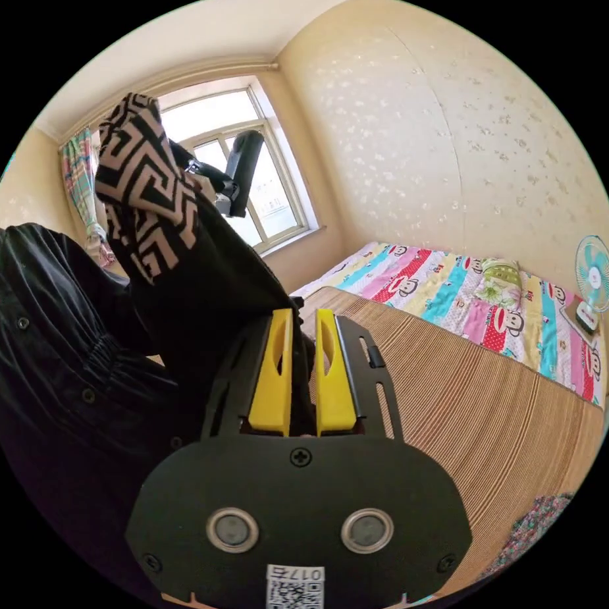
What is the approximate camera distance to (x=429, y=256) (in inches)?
50.59

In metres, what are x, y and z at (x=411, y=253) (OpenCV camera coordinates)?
(0.929, -0.453, 1.423)

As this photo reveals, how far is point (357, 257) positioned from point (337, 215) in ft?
2.360

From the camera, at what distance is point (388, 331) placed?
881mm

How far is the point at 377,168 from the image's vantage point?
1332 millimetres

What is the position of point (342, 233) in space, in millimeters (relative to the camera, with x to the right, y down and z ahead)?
(461, -874, 2164)

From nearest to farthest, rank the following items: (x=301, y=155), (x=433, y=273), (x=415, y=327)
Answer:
(x=415, y=327), (x=433, y=273), (x=301, y=155)

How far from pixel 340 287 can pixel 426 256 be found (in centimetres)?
77.5

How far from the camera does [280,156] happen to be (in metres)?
1.732

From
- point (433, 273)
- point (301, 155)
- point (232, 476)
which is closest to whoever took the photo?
point (232, 476)

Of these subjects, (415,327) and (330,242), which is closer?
(415,327)

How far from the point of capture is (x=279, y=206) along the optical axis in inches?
78.91

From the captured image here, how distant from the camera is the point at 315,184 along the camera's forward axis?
1.844 meters

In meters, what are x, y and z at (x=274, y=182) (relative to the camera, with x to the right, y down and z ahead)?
(-0.341, -1.427, 1.880)

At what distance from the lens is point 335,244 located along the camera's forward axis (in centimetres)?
216.9

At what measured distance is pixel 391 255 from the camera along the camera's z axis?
1521 mm

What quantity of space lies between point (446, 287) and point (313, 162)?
184.1cm

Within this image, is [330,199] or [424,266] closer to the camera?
[424,266]

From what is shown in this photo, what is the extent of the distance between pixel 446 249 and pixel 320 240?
132.3 cm

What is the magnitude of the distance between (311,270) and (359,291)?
3.142 feet

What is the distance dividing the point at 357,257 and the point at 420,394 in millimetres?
1396

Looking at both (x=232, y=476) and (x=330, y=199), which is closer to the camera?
(x=232, y=476)

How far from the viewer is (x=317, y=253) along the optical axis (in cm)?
209.9
